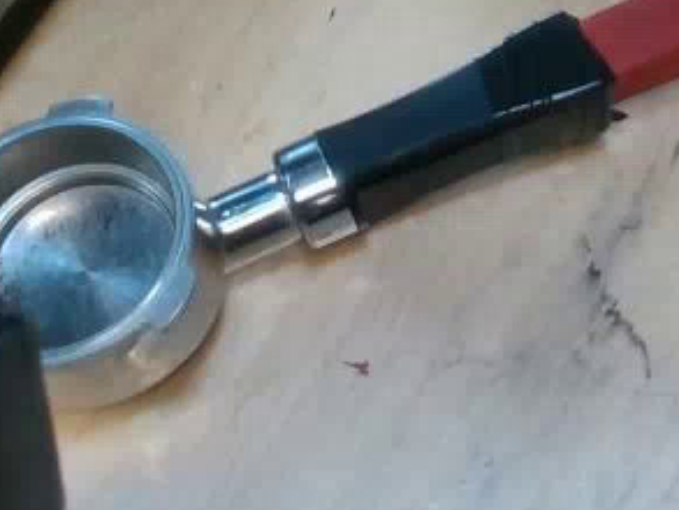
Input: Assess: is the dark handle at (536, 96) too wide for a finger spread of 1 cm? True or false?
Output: True.
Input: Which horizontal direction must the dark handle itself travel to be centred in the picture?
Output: left
